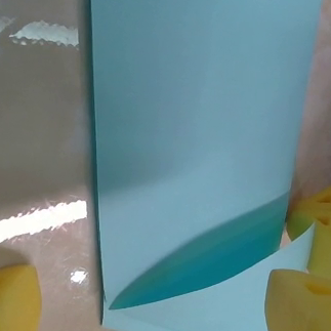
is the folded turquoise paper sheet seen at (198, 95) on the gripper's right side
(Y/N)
Y.

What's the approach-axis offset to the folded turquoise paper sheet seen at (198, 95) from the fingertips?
Close to 1.6 in.

